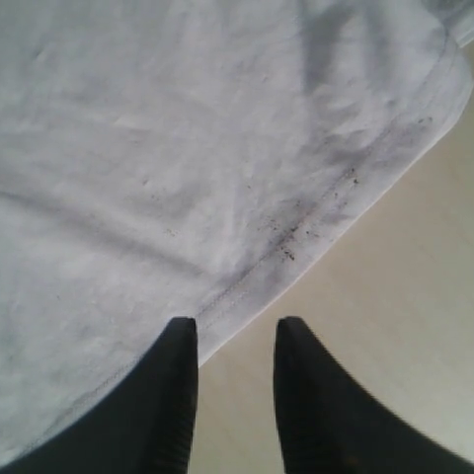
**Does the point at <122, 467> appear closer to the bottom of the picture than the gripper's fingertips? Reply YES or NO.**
YES.

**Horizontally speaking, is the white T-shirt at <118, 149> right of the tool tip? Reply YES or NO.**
NO.

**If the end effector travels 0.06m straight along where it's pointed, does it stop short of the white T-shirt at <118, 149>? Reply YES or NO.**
YES.

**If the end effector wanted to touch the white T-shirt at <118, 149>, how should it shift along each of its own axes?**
Left: 0.055m, up: 0.023m, forward: 0.127m.

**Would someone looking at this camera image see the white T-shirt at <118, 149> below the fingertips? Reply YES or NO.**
NO.

